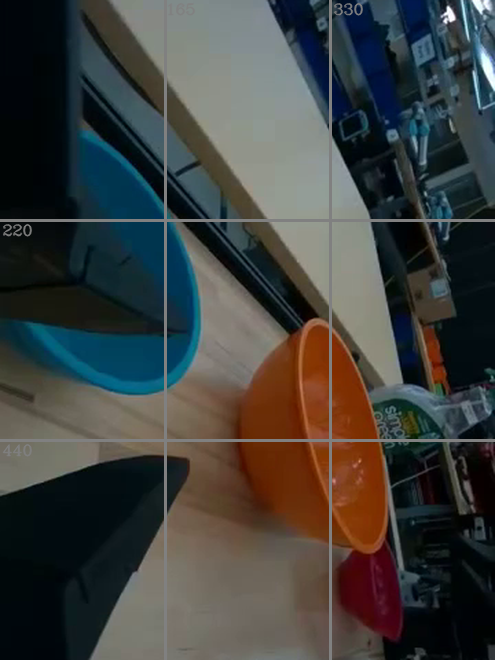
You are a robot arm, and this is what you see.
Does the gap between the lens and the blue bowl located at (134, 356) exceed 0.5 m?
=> No
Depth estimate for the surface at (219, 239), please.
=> Approximately 0.48 m
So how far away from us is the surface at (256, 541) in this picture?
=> Approximately 0.39 m
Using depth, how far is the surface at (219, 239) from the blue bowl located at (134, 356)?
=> Approximately 0.24 m
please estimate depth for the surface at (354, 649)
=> Approximately 0.49 m
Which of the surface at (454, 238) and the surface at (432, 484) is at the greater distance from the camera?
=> The surface at (454, 238)
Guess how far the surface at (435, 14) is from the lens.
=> Approximately 3.94 m
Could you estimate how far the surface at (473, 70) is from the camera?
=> Approximately 4.13 m
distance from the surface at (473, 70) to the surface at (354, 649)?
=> Approximately 4.89 m
